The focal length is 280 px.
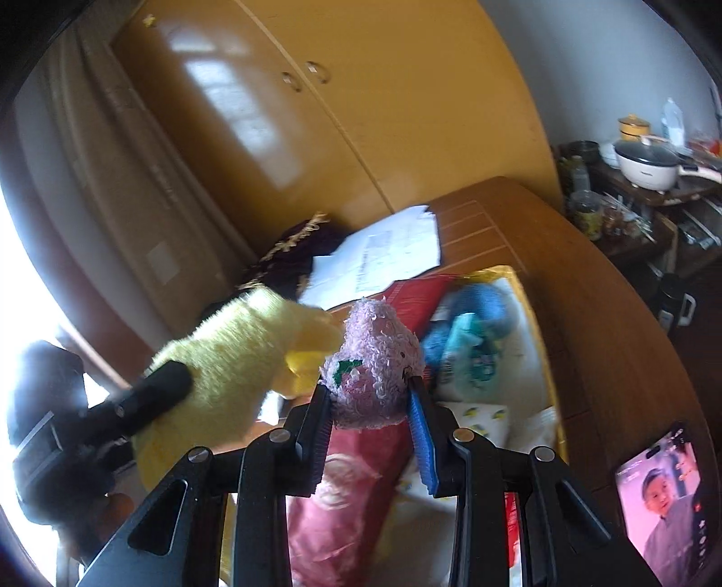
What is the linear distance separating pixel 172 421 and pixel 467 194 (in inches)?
23.84

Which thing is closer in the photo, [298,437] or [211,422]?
[298,437]

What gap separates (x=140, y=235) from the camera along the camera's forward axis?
444 millimetres

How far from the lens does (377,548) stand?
5.14 inches

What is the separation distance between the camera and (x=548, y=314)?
0.783 ft

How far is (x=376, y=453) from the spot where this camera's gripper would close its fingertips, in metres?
0.06

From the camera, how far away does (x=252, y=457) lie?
0.07 meters

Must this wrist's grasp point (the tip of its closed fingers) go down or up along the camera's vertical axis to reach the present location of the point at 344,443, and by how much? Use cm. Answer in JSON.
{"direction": "down", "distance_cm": 5.1}

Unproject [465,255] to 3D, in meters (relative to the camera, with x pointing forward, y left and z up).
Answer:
(0.380, -0.140, 0.079)

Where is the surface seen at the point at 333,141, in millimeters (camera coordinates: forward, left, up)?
(543, 78, 383)

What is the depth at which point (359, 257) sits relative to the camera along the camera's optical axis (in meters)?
0.55

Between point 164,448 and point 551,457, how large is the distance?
0.499 ft

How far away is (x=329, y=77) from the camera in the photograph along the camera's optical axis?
0.43 meters

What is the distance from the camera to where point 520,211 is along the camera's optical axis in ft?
1.28

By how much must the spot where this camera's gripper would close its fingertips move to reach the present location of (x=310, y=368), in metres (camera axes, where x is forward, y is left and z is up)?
(0.022, 0.033, 0.004)

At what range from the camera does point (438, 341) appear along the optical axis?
22.2 centimetres

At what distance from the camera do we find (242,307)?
0.427ft

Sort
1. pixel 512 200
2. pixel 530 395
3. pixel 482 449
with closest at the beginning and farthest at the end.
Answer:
pixel 482 449
pixel 530 395
pixel 512 200

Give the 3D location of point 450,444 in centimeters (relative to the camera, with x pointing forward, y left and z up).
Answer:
(7.8, -2.6, -4.2)

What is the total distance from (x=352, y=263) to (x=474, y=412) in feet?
1.39

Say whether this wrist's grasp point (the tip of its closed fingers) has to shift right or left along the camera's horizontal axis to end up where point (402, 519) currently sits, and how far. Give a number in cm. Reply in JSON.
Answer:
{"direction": "right", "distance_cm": 2.1}

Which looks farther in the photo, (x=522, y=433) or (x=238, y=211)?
(x=238, y=211)

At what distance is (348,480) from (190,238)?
653 millimetres

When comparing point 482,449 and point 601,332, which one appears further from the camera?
point 601,332

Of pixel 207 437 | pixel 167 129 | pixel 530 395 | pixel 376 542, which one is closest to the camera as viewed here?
pixel 207 437

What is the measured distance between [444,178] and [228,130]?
54.8 centimetres

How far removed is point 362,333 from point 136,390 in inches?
4.21
